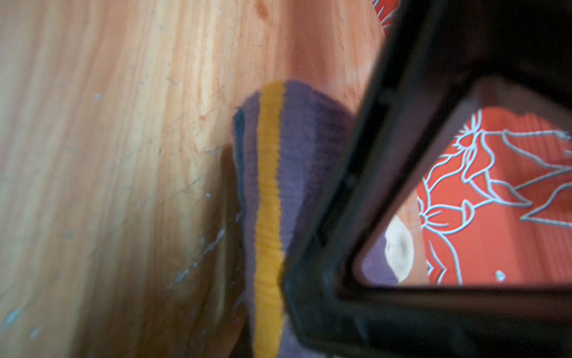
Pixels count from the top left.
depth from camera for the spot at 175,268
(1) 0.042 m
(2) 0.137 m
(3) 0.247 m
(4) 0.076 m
(4) 0.076 m

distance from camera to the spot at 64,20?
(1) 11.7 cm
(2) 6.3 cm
(2) 6.3 cm

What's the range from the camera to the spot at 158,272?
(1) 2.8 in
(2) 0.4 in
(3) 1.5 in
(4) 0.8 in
(1) 2.8 in

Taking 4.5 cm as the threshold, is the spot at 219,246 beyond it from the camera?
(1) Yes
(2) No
(1) Yes

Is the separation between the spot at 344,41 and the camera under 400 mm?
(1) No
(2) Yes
(2) Yes

